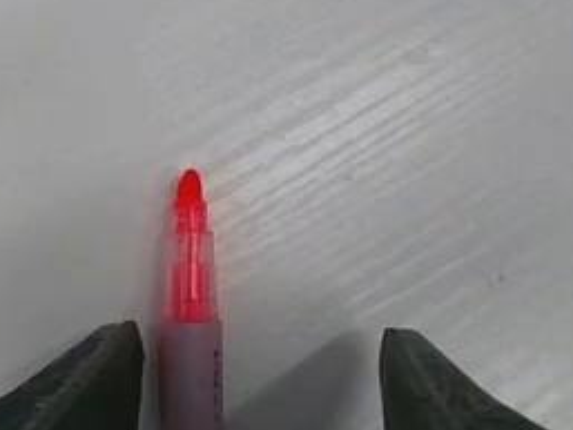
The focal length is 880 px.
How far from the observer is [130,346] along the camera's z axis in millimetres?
138

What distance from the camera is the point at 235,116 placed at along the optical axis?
0.503ft

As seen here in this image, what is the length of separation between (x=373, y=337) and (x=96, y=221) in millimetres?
53

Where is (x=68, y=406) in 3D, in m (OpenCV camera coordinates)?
(-0.026, 0.023, 0.104)

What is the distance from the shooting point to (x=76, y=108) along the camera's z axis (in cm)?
14.8

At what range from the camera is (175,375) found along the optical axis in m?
0.14

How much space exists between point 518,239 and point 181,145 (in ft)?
0.21

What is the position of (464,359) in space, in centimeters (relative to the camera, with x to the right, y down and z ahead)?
(3.3, 2.7, 15.9)

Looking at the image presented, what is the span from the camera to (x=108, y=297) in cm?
14.8

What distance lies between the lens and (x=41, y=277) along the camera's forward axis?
14.6 centimetres

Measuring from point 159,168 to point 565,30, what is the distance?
0.08 metres

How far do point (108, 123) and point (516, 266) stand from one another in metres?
0.08

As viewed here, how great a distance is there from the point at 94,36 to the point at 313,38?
3.8cm

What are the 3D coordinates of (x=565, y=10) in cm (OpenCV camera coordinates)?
(5.3, -3.9, 16.6)

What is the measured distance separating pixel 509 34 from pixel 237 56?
5.2 cm

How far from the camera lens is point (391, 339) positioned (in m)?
0.14

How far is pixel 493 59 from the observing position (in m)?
0.16

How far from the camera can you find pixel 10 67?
5.76 inches
